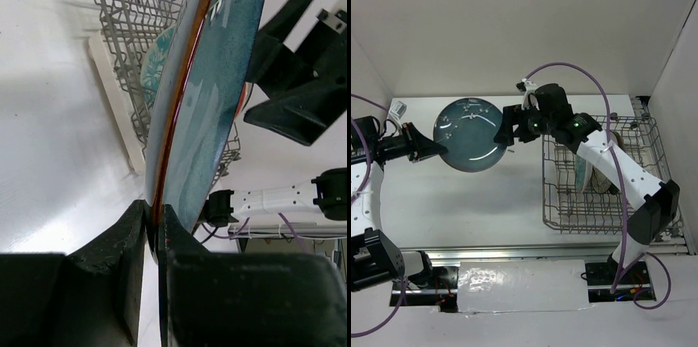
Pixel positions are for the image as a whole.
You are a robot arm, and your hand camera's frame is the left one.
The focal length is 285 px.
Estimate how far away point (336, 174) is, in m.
0.56
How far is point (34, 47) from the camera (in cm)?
43.3
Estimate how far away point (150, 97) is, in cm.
58.4
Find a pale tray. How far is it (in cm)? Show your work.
Pixel: (108, 89)
Edges: (110, 107), (130, 100)
Span in the image = √((130 − 110)² + (107 − 100)²) = 21 px
Actual span ≈ 4.1 cm
Depth = focal length × actual span / span in the image = 285 × 4.1 / 21 = 55.6 cm
